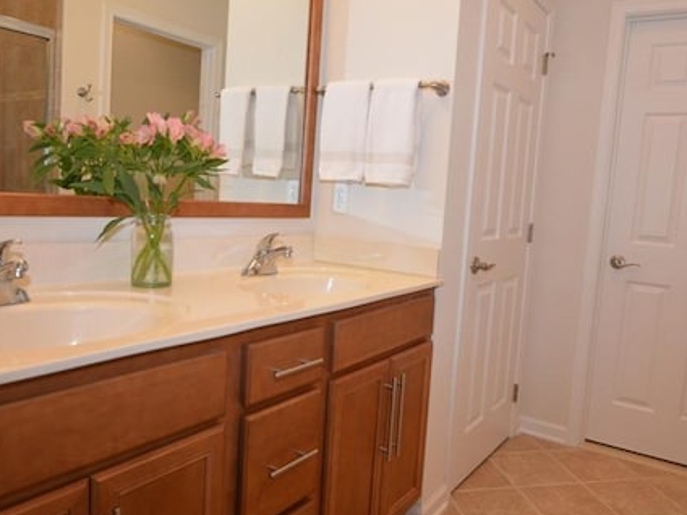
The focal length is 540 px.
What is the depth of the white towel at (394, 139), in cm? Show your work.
Opposite edges: (395, 79), (388, 187)
Real size ≈ 35.7 cm
Size in the image = √((395 − 388)² + (187 − 79)²) = 108 px
Distance from the camera = focal length × real size / size in the image = 540 × 35.7 / 108 = 178.5 cm
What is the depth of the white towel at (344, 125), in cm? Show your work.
Opposite edges: (347, 80), (339, 181)
Real size ≈ 35.4 cm
Size in the image = √((347 − 339)² + (181 − 80)²) = 101 px
Distance from the camera = focal length × real size / size in the image = 540 × 35.4 / 101 = 189.3 cm
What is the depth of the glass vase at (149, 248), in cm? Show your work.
Opposite edges: (155, 221), (151, 288)
Real size ≈ 17.1 cm
Size in the image = √((155 − 151)² + (288 − 221)²) = 67 px
Distance from the camera = focal length × real size / size in the image = 540 × 17.1 / 67 = 137.8 cm
